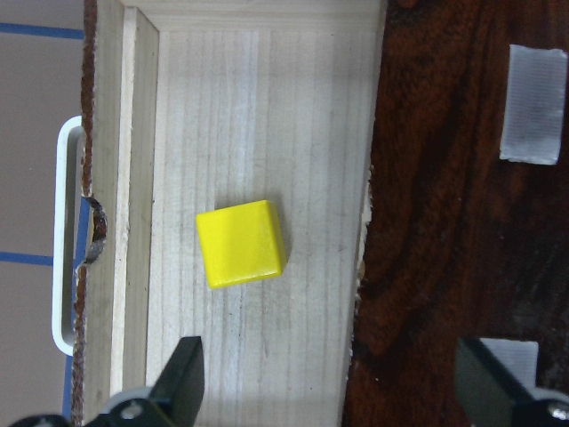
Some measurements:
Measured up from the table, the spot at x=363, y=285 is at zero inches.
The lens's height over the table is nine inches.
